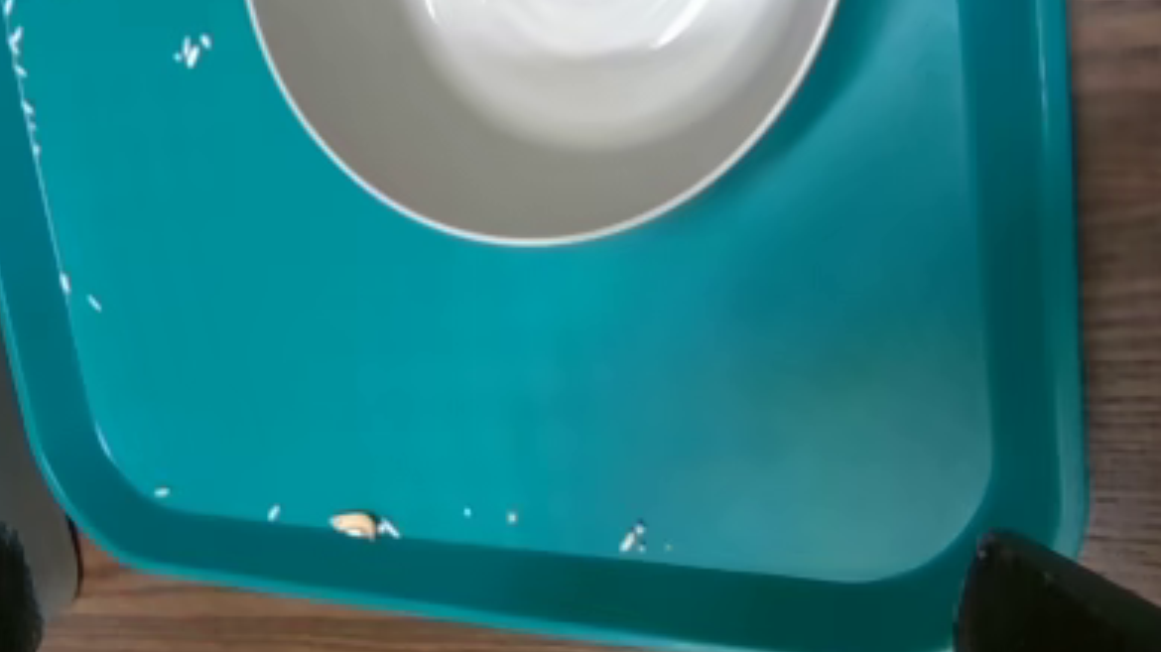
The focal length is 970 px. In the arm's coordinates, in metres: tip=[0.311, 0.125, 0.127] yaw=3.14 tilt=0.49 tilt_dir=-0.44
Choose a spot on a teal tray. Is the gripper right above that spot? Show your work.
Teal tray: pixel (769, 376)
Spot straight below the gripper: (757, 262)
Error right in the picture ≈ 0.005 m
Error up in the picture ≈ -0.026 m
Picture right, in the arm's axes = (cos(yaw), sin(yaw)) = (cos(3.14), sin(3.14)) = (-1.000, 0.002)
Picture up, in the arm's axes = (-sin(yaw), cos(yaw)) = (-0.002, -1.000)
Move = error right × picture right + error up × picture up = 0.005 × (-1.000, 0.002) + (-0.026) × (-0.002, -1.000) = (-0.005, 0.026) m
Target = tip + move = (0.311, 0.125) + (-0.005, 0.026) = (0.306, 0.151) m
Distance to move = √((-0.005)² + 0.026²) = 0.026 m
Lined up (within 0.02 m)? 0.026 ≥ 0.02, so no
